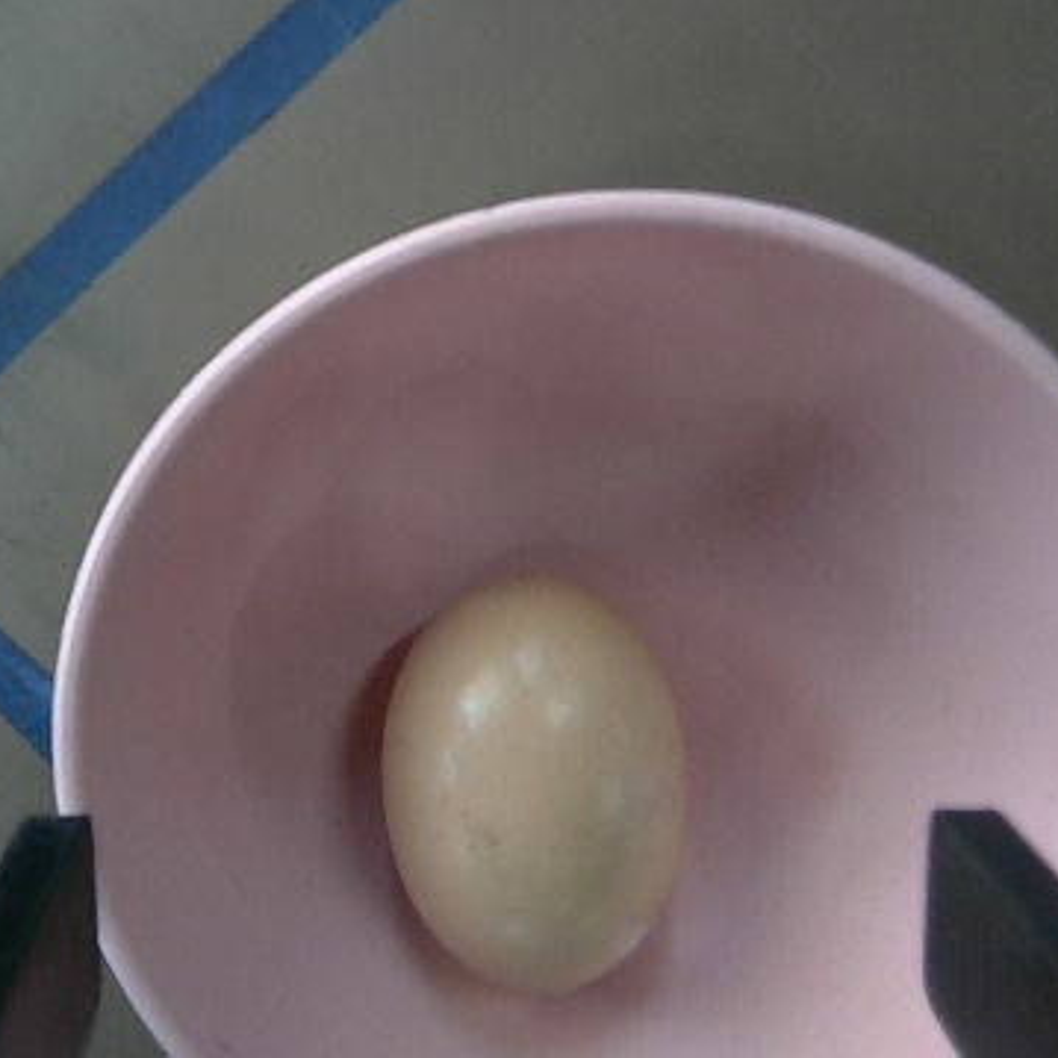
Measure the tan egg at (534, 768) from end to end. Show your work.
Actual span ≈ 5.6 cm
Opposite edges: (534, 579), (534, 991)
Span in the image = 991 − 579 = 412 px
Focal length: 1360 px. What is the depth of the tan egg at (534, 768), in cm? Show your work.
Distance from the camera = focal length × actual span / span in the image = 1360 × 5.6 / 412 = 18.5 cm
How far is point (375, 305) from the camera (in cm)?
16.1
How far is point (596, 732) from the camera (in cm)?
18.1
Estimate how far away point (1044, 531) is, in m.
0.166
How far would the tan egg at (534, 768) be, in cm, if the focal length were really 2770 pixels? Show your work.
Distance from the camera = focal length × actual span / span in the image = 2770 × 5.6 / 412 = 37.7 cm
